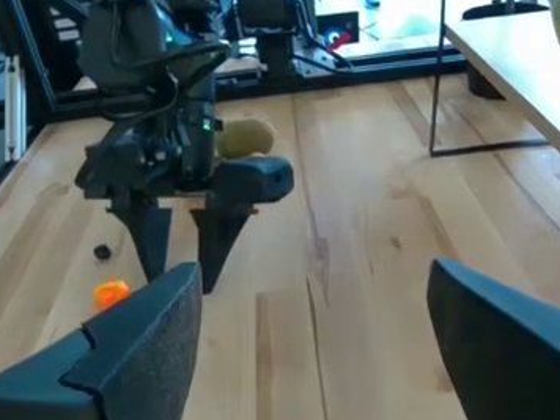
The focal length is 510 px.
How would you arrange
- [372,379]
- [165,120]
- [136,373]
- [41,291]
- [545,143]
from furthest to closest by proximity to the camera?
1. [545,143]
2. [41,291]
3. [165,120]
4. [372,379]
5. [136,373]

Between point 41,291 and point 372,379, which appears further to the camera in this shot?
point 41,291

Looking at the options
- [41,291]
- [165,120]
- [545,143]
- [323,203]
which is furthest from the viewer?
[545,143]

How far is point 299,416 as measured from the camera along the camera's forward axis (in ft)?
1.080

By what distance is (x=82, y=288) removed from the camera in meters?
0.454

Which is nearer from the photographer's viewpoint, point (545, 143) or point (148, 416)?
point (148, 416)

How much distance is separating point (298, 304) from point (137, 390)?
34.5 cm

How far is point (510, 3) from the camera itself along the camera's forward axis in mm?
656

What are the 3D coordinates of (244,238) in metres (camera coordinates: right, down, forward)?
(-0.033, 0.027, 0.486)

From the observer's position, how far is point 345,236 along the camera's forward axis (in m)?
0.471

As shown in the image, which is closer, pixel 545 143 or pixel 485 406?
pixel 485 406

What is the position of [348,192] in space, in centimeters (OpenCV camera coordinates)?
(7.1, -1.8, 53.1)

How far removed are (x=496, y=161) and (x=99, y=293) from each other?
41.9cm

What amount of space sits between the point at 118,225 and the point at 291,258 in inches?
7.60

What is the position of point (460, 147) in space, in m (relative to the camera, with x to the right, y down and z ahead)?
(0.205, -0.072, 0.580)

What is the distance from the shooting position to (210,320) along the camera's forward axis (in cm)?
40.5

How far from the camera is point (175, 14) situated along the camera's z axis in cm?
38.3

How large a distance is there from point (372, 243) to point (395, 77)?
0.386m

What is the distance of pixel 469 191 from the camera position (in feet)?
1.665

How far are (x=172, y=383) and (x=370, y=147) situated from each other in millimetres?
544

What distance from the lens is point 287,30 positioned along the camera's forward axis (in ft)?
2.360

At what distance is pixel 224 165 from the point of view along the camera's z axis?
37.2cm

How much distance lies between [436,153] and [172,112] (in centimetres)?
32.0
